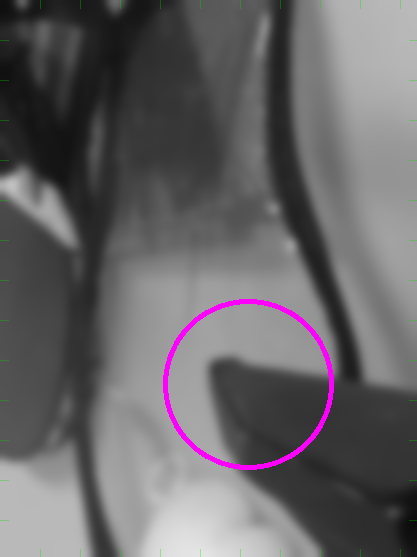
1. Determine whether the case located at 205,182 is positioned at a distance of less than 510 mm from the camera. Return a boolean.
true
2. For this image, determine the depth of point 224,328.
The camera depth at point 224,328 is 258 mm.
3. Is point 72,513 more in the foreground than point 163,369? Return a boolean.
false
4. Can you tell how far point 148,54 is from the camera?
In camera coordinates, point 148,54 has a depth of 269 mm.
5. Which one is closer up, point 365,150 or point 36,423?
Measured from the camera, the closer of point 365,150 and point 36,423 is point 365,150.
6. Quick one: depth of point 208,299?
The camera depth at point 208,299 is 263 mm.
